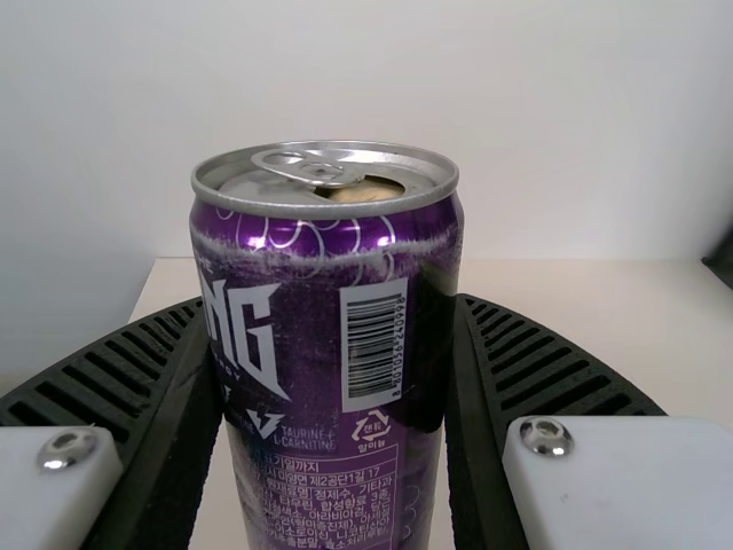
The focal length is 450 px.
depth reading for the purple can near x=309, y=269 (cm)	8
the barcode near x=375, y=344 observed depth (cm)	8
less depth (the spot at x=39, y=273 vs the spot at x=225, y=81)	spot at x=225, y=81
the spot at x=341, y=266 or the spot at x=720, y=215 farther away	spot at x=720, y=215
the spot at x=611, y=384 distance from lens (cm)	8
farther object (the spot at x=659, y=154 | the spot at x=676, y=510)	spot at x=659, y=154
